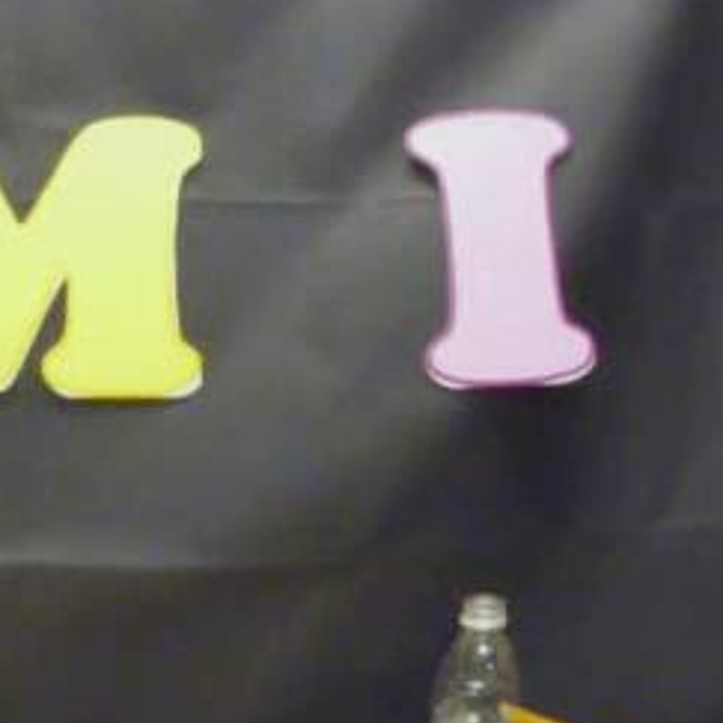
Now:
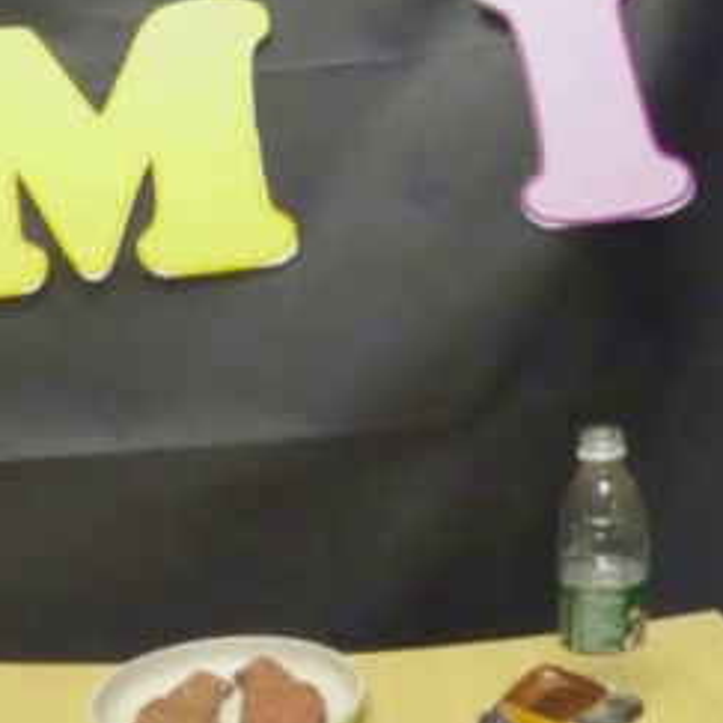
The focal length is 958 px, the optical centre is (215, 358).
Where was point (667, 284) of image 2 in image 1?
[559, 448]
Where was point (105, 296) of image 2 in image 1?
[5, 408]
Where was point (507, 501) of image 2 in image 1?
[379, 646]
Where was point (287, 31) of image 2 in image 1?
[217, 161]
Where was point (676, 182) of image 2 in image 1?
[579, 353]
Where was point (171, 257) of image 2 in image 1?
[75, 377]
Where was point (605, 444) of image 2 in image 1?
[488, 613]
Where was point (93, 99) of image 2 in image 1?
[16, 207]
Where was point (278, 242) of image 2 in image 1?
[182, 375]
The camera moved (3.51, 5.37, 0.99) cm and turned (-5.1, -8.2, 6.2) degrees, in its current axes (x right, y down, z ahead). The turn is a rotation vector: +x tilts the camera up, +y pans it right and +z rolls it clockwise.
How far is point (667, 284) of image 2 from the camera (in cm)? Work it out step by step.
Same point in image 1: (559, 448)
Lens distortion: too large to triangulate
Depth: about 85.2 cm
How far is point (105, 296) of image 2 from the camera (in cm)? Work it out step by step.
Same point in image 1: (5, 408)
Lens distortion: too large to triangulate
Depth: about 90.7 cm
